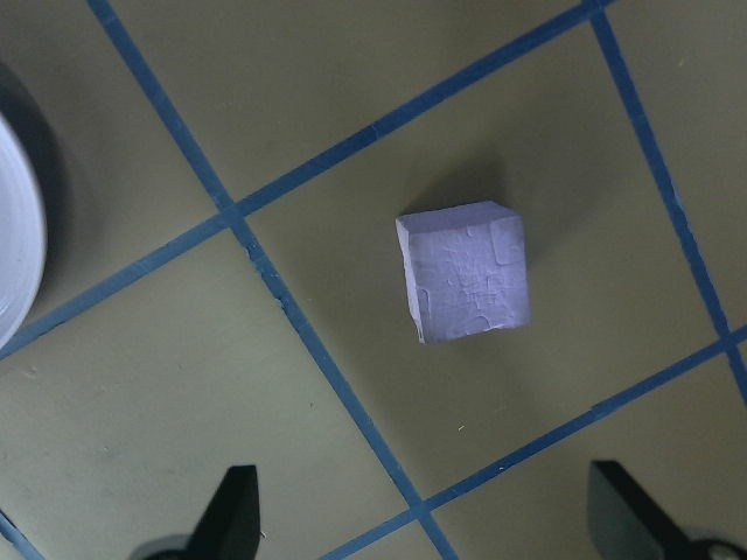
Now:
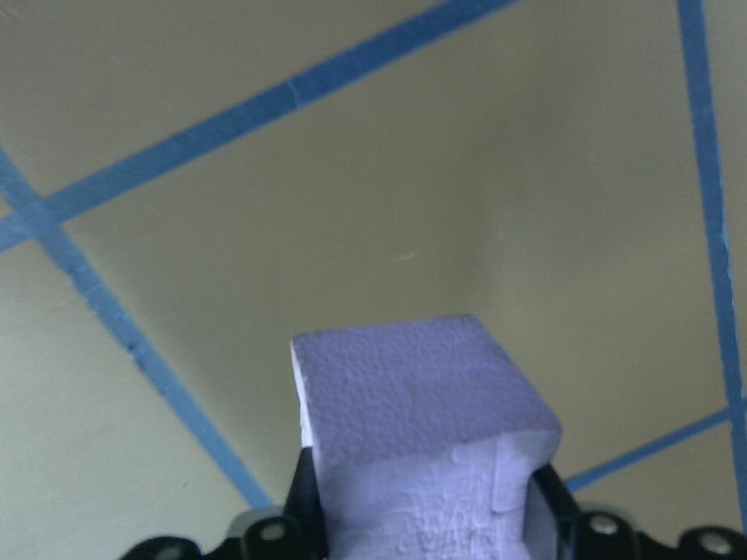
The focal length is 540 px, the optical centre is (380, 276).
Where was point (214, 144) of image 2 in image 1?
[330, 163]
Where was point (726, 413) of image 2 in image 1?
[719, 345]
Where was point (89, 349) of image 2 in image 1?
[256, 299]
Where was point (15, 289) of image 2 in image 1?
[216, 261]
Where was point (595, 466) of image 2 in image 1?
[617, 393]
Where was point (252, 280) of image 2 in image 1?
[354, 249]
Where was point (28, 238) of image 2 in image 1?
[225, 227]
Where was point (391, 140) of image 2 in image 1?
[434, 153]
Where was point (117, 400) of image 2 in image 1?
[271, 336]
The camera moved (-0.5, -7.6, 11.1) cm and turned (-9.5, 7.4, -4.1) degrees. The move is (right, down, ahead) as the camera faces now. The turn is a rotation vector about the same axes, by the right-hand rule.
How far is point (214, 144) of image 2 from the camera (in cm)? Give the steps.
Same point in image 1: (330, 163)
Lens distortion: small
With the camera's turn undone = (330, 163) rotated by (9.5, -7.4, 4.1) degrees = (266, 56)
Disparity in y = 56 - 144 = -88 px
Pixels from centre = 56 - 276 = -220 px
Depth = (focal length * move down - pixels from centre * move ahead) / disparity = (540 * (-7.6) - (-220) * 11.1) / (-88) = (-4104 - (-2442)) / (-88) = -1662 / (-88) = 18.9 cm
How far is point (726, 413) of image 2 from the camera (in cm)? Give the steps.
Same point in image 1: (719, 345)
Lens distortion: small
With the camera's turn undone = (719, 345) rotated by (9.5, -7.4, 4.1) degrees = (624, 273)
Disparity in y = 273 - 413 = -140 px
Pixels from centre = 273 - 276 = -3 px
Depth = (focal length * move down - pixels from centre * move ahead) / disparity = (540 * (-7.6) - (-3) * 11.1) / (-140) = (-4104 - (-33.3)) / (-140) = -4070.7 / (-140) = 29.1 cm
